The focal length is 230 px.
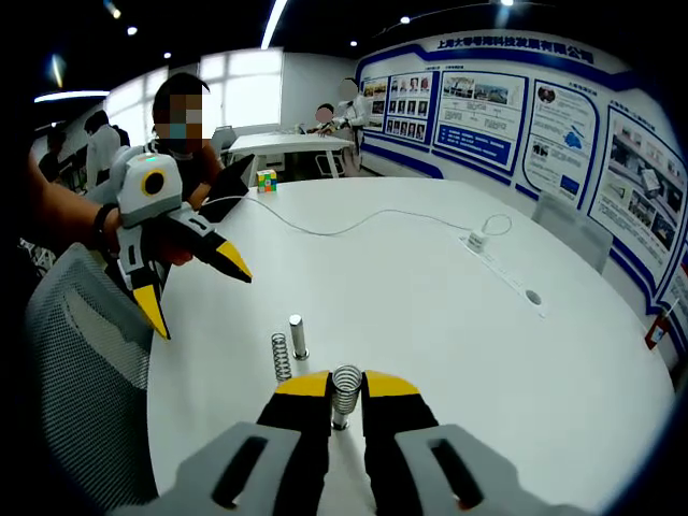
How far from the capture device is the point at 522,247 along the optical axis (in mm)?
479

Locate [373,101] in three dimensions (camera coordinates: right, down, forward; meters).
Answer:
(0.457, -2.922, 3.243)

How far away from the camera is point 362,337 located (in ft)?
0.814

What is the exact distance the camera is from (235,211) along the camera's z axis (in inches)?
19.86

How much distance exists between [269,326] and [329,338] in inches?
2.84

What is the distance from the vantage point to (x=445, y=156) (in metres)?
2.343

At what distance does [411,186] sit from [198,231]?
2.407ft

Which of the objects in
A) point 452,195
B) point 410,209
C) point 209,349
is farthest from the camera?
point 452,195

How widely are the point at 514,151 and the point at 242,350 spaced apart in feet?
7.883

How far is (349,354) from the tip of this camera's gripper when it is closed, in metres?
0.107

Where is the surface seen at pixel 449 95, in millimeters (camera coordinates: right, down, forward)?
(1193, -1999, 1891)

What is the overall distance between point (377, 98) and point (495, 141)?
240.6cm

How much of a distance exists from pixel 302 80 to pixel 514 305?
15.461ft

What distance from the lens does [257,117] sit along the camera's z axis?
10.933ft

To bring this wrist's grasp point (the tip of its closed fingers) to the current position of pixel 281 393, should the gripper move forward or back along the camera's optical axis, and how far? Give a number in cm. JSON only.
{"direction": "back", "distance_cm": 5.0}

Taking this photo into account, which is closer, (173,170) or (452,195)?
(173,170)

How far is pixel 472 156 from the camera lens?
198.5 cm

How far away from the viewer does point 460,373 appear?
20.9cm

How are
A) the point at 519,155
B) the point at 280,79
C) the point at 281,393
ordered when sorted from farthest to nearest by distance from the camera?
the point at 280,79, the point at 519,155, the point at 281,393

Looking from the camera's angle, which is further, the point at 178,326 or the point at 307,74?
the point at 307,74

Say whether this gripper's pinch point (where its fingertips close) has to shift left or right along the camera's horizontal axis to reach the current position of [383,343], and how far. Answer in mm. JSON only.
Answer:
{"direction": "right", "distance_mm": 36}

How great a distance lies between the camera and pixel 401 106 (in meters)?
2.709

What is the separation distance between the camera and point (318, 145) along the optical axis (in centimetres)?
187.5

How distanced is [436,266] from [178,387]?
1.352 feet

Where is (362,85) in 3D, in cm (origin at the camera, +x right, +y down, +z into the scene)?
(28.9, -347.9, 334.6)

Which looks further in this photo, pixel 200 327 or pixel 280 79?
pixel 280 79

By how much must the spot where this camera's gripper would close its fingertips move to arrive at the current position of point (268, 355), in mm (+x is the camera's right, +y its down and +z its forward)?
(-88, 32, 91)
